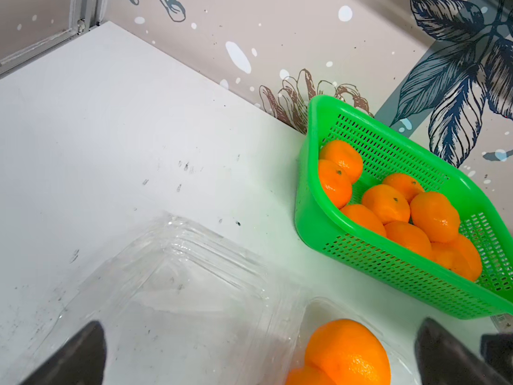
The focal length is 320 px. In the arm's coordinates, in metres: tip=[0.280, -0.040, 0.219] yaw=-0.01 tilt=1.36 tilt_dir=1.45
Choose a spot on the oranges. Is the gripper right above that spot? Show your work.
Oranges: at (350, 365)
Spot straight below the gripper: below the image
Gap right in the image ≈ 0.162 m
Gap up in the image ≈ 0.055 m
Image right, in the arm's axes = (cos(yaw), sin(yaw)) = (cos(-0.01), sin(-0.01)) = (1.000, -0.010)
Image up, in the arm's axes = (-sin(yaw), cos(yaw)) = (0.010, 1.000)
Move = gap right · image right + gap up · image up = 0.162 · (1.000, -0.010) + 0.055 · (0.010, 1.000) = (0.163, 0.053) m
New position = tip + move = (0.280, -0.040) + (0.163, 0.053) = (0.443, 0.013) m
Length of the move = √(0.163² + 0.053²) = 0.171 m
Lined up (within 0.02 m)? 0.171 ≥ 0.02, so no
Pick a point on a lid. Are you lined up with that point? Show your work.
Lid: at (179, 316)
Spot straight below the gripper: below the image
Gap right in the image ≈ 0.028 m
Gap up in the image ≈ 0.091 m
Image right, in the arm's axes = (cos(yaw), sin(yaw)) = (cos(-0.01), sin(-0.01)) = (1.000, -0.010)
Image up, in the arm's axes = (-sin(yaw), cos(yaw)) = (0.010, 1.000)
Move = gap right · image right + gap up · image up = 0.028 · (1.000, -0.010) + 0.091 · (0.010, 1.000) = (0.029, 0.091) m
New position = tip + move = (0.280, -0.040) + (0.029, 0.091) = (0.309, 0.051) m
Length of the move = √(0.029² + 0.091²) = 0.096 m
Lined up (within 0.02 m)? 0.096 ≥ 0.02, so no
